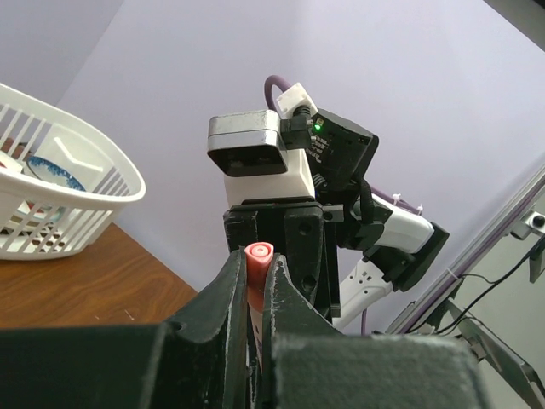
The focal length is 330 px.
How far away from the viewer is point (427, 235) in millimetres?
496

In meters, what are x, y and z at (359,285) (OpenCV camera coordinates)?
(0.133, 0.126, 0.539)

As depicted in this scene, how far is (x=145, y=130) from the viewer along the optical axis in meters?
0.836

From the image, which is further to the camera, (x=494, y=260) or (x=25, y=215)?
(x=494, y=260)

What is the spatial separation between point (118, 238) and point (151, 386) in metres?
0.795

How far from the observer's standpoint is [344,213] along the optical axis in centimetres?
31.2

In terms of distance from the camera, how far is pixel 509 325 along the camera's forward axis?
6.671 ft

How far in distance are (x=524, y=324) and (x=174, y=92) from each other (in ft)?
7.769

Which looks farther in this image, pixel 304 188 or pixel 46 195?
pixel 46 195

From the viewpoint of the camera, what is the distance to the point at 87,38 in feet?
2.592

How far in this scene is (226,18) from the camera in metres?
0.776

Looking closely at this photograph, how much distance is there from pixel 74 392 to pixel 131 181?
72.4 centimetres

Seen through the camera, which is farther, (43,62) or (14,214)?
(43,62)

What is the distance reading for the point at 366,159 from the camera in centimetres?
29.8

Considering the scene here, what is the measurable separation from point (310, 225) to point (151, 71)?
2.588ft

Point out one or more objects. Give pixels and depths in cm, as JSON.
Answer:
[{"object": "pink cap", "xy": [259, 253], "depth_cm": 13.4}]

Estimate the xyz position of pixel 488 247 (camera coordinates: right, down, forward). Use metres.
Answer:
(0.468, 0.089, 0.731)

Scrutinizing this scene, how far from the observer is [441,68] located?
2.359 ft
